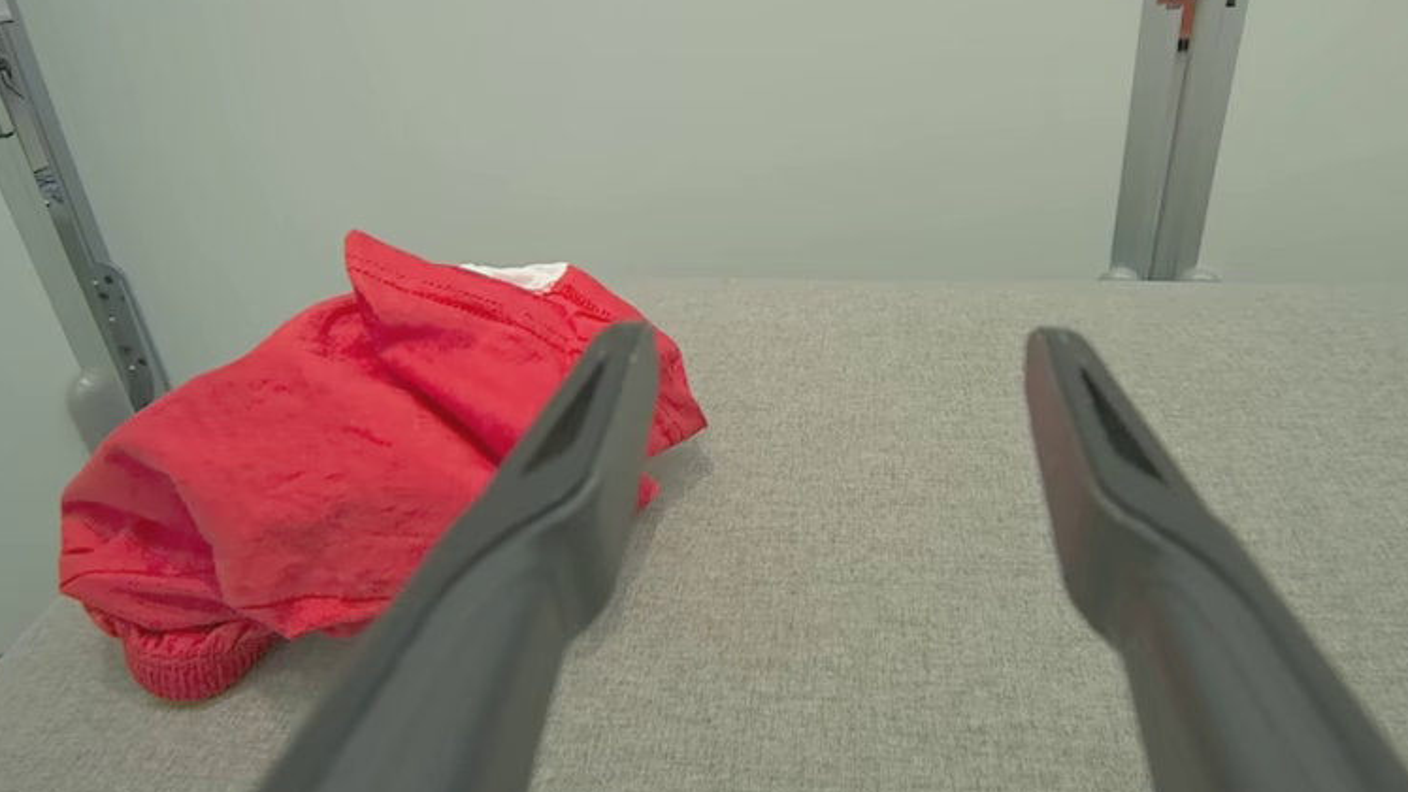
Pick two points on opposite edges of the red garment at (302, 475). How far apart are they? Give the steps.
True size ≈ 16.3 cm
Opposite edges: (113, 634), (525, 289)
Size in pixels = √((525 − 113)² + (634 − 289)²) = 537 px
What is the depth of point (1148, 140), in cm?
77.1
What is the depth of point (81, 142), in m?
0.844
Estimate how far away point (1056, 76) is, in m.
0.750
